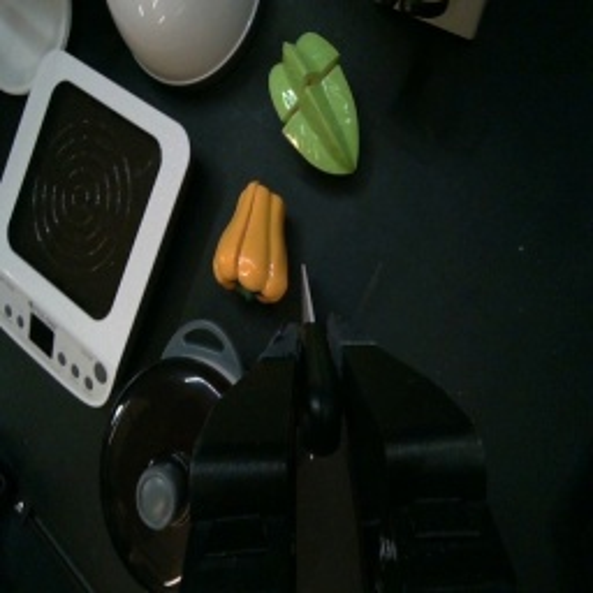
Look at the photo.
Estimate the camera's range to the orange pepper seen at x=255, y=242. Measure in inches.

Approx. 9.1 inches

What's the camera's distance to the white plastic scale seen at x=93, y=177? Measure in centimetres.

Approx. 27.3 centimetres

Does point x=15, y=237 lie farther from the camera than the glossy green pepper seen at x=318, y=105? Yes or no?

Yes

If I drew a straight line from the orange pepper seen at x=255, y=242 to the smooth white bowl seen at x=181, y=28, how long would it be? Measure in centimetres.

Approx. 12.8 centimetres

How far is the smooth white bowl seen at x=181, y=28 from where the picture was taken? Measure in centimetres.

Approx. 25.2 centimetres

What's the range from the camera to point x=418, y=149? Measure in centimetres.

Approx. 24.7 centimetres

